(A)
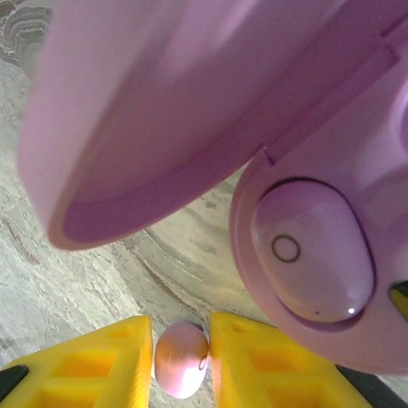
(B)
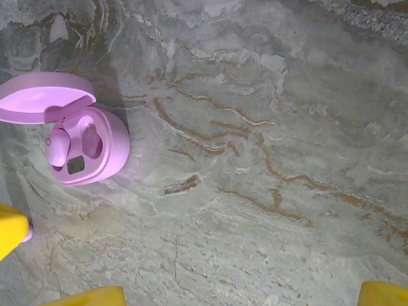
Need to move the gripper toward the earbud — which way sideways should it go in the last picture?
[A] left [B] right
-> [A] left
